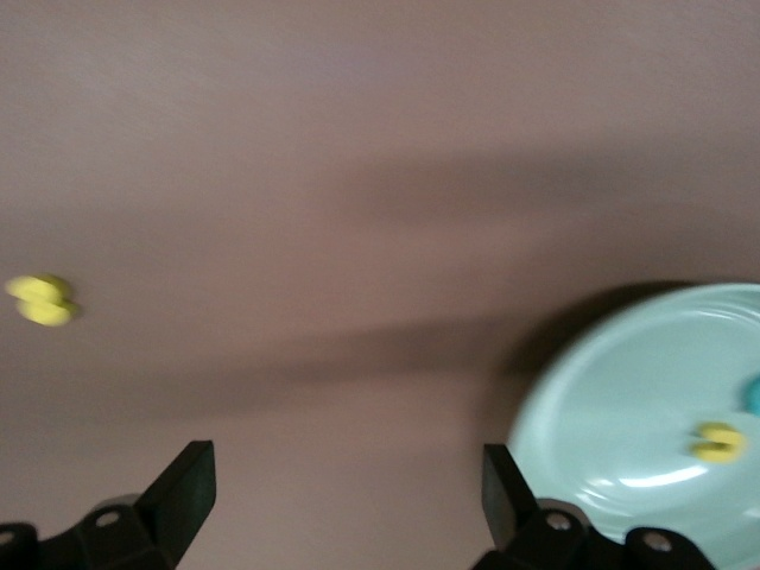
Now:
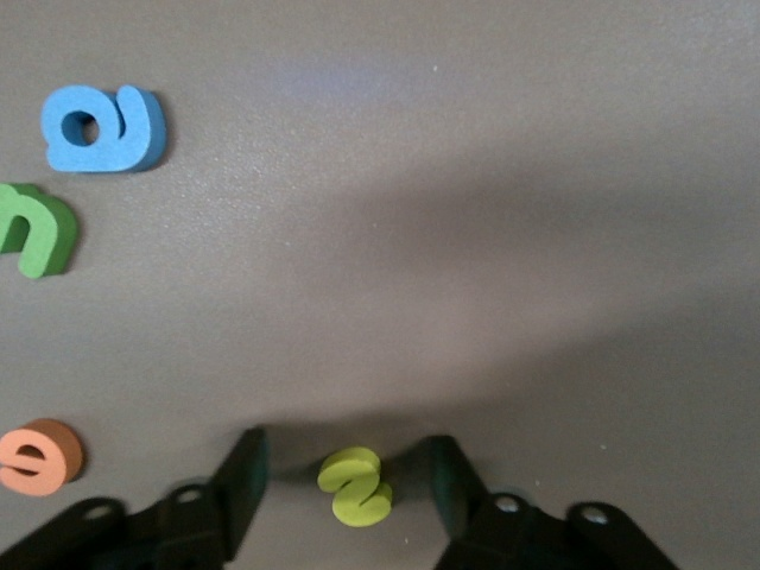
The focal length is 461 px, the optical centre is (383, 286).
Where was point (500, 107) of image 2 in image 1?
[111, 54]
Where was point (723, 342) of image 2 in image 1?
[253, 230]
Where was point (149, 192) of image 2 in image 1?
out of view
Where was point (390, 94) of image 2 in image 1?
[34, 28]
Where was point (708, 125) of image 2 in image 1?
[239, 93]
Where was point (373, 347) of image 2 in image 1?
[35, 201]
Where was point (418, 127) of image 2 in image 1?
[56, 56]
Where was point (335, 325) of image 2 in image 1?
[7, 182]
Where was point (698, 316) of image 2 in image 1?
[238, 212]
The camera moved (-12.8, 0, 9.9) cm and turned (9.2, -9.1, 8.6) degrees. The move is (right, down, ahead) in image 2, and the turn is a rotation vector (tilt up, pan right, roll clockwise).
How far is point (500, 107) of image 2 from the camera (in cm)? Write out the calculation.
In image 1: (111, 54)
Lens distortion: small
Corrected for the turn = (111, 54) rotated by (-9.2, 9.1, -8.6) degrees = (192, 186)
Disparity in x = 192 - 500 = -308 px
Pixels from centre = 192 - 383 = -191 px
Depth = (focal length * move right - pixels from centre * move ahead) / disparity = (461 * (-12.8) - (-191) * 9.9) / (-308) = (-5900.8 - (-1890.9)) / (-308) = -4009.9 / (-308) = 13.0 cm
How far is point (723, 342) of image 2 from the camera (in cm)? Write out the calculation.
In image 1: (253, 230)
Lens distortion: small
Corrected for the turn = (253, 230) rotated by (-9.2, 9.1, -8.6) degrees = (328, 319)
Disparity in x = 328 - 723 = -395 px
Pixels from centre = 328 - 383 = -55 px
Depth = (focal length * move right - pixels from centre * move ahead) / disparity = (461 * (-12.8) - (-55) * 9.9) / (-395) = (-5900.8 - (-544.5)) / (-395) = -5356.3 / (-395) = 13.6 cm
